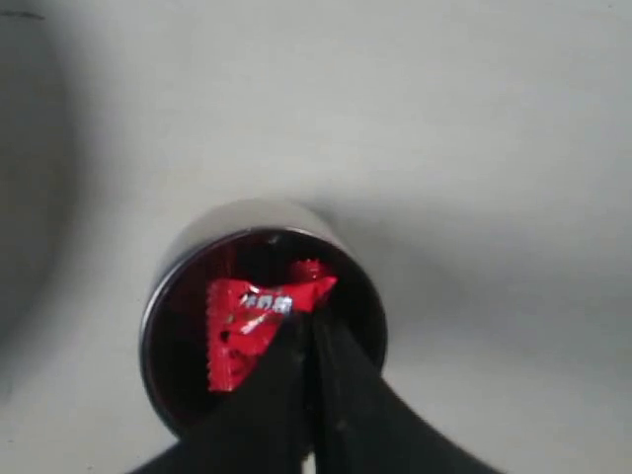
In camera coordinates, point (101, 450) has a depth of 20.3 cm.
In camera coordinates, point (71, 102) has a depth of 18.8 cm.
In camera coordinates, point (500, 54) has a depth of 21.4 cm.
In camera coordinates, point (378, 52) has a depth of 20.5 cm.
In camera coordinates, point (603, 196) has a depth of 22.9 cm.
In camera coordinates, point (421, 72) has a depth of 20.9 cm.
